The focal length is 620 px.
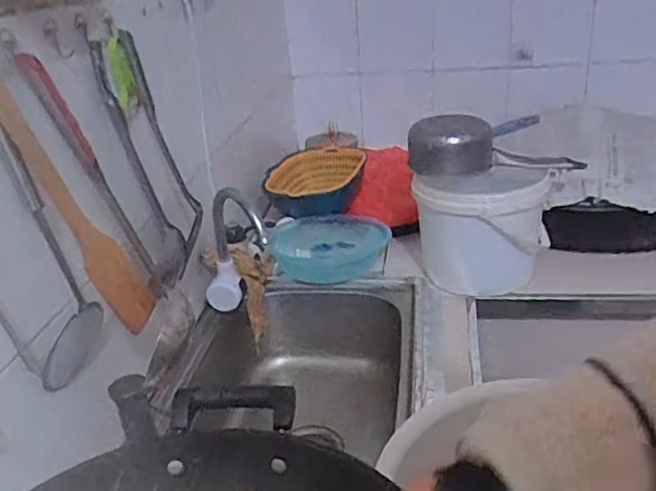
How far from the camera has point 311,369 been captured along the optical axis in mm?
1170

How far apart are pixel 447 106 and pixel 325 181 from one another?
2.019 ft

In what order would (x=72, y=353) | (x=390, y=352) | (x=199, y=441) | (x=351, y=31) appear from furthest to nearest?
(x=351, y=31)
(x=390, y=352)
(x=72, y=353)
(x=199, y=441)

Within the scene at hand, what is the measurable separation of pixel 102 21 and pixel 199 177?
36.8 centimetres

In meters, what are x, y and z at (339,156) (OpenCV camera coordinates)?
(0.025, -0.198, 1.373)

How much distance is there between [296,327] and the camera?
3.874ft

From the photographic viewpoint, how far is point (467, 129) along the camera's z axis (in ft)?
3.351

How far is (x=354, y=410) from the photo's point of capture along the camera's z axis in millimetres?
1178

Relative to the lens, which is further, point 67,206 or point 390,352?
point 390,352

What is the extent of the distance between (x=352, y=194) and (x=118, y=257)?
30.64 inches

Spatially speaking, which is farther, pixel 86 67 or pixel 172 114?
pixel 172 114

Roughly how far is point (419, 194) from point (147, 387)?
0.554 m

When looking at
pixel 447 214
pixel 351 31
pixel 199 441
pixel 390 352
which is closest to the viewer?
pixel 199 441

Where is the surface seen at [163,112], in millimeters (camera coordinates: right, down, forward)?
(-280, -227, 1048)

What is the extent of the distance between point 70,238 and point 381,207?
0.883 meters

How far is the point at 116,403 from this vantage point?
711 mm

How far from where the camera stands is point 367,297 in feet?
3.683

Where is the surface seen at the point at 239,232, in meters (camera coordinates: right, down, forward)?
(-0.158, -0.023, 1.095)

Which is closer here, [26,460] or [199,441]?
[199,441]

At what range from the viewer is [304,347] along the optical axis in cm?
115.7

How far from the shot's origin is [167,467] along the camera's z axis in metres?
0.513

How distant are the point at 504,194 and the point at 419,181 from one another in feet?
0.464

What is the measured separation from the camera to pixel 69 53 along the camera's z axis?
2.220 ft
